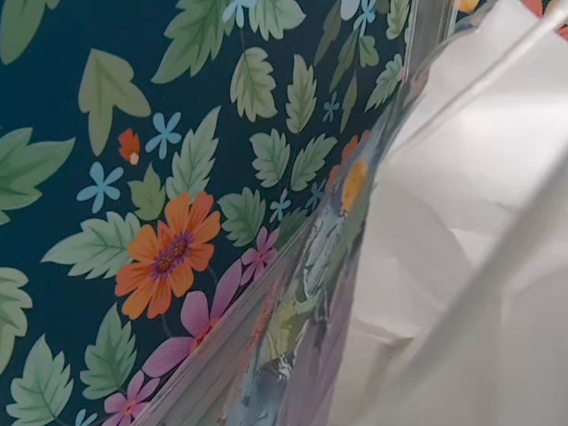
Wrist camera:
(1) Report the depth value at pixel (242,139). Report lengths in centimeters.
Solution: 40.2
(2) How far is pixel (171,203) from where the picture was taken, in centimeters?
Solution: 36.5
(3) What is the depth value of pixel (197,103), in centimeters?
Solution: 34.7
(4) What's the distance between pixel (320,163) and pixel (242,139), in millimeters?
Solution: 134
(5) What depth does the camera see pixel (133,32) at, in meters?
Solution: 0.285
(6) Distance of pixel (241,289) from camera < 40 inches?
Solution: yep
